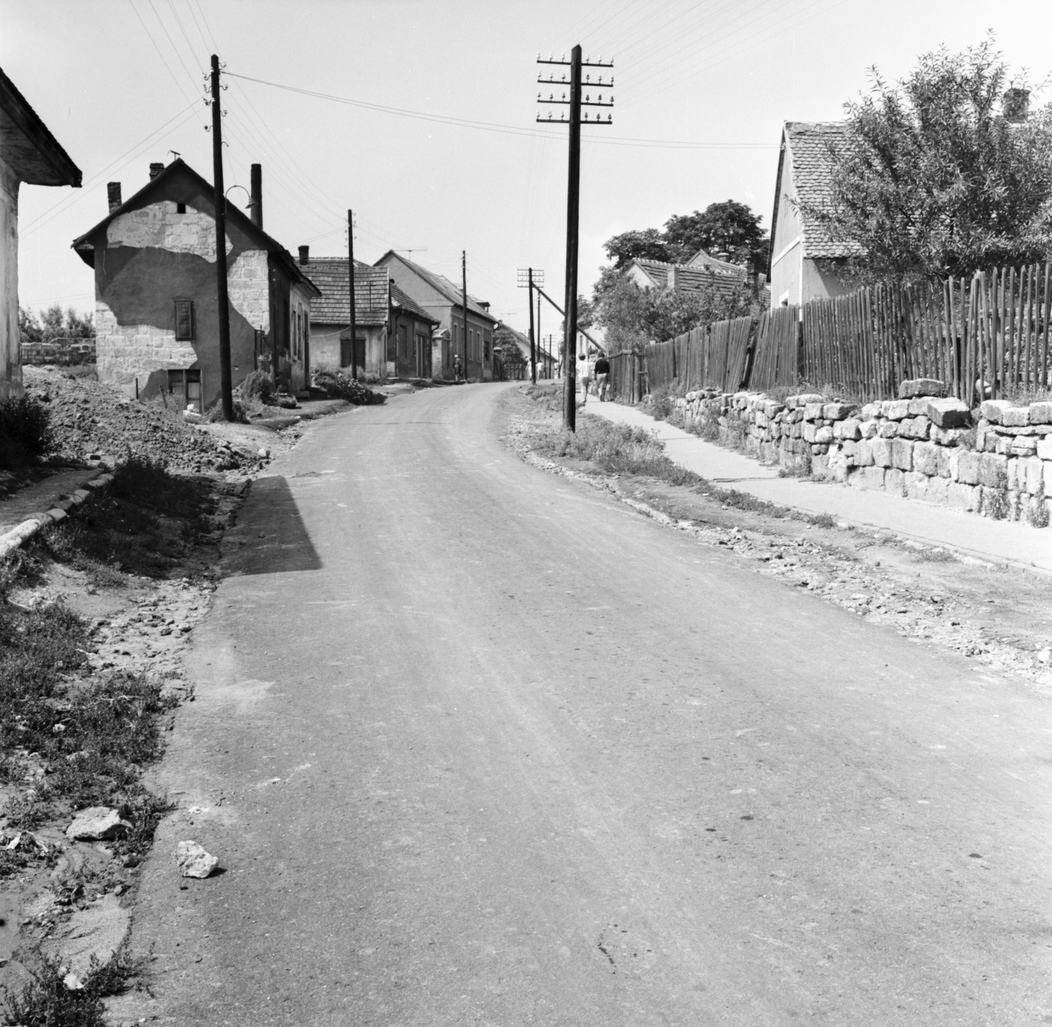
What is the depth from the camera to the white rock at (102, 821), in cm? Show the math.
Edges: (67, 827), (130, 827)
Physical size across the view ≈ 24.5 cm
Size in the image = 130 - 67 = 63 px
Focal length ≈ 1060 px
Depth = focal length * physical size / size in the image = 1060 * 24.5 / 63 = 412.2 cm
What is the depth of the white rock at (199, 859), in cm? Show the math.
Edges: (175, 859), (218, 859)
Physical size across the view ≈ 15.7 cm
Size in the image = 218 - 175 = 43 px
Depth = focal length * physical size / size in the image = 1060 * 15.7 / 43 = 387.0 cm
